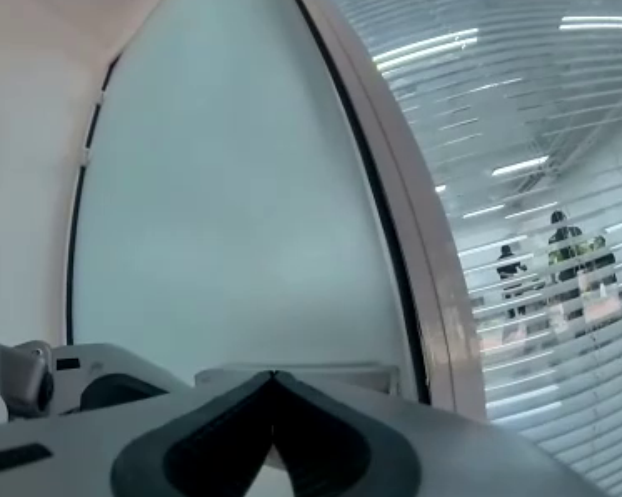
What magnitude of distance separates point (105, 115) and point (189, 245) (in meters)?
0.85

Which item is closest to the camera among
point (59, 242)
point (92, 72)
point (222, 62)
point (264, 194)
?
point (264, 194)

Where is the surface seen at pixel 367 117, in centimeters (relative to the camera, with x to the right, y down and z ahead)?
(7.9, -17.4, 31.5)

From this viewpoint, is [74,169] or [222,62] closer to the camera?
[222,62]

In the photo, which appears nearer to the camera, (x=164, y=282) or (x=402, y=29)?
(x=402, y=29)

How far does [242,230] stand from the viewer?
0.38 m

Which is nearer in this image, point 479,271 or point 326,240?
point 479,271

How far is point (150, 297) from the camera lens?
43.8 centimetres

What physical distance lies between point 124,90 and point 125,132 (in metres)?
0.30

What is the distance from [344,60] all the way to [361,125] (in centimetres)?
13.4

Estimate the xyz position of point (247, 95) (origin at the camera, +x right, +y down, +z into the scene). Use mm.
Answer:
(-118, -303, 440)

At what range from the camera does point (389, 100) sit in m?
0.31

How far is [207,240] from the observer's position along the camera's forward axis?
40.6 cm

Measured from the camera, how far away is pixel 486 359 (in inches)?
9.11

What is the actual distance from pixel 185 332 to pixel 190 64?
0.69 meters

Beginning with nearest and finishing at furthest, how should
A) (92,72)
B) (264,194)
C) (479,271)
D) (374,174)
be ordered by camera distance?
(479,271), (374,174), (264,194), (92,72)

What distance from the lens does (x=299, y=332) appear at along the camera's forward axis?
32.2 cm

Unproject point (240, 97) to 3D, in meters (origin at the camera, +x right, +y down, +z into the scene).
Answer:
(-0.134, -0.305, 0.446)

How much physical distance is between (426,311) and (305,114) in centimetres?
33.6

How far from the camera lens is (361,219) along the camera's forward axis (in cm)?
32.3

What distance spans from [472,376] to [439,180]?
215 millimetres

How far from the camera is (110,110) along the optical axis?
72.2cm

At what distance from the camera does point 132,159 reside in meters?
0.56
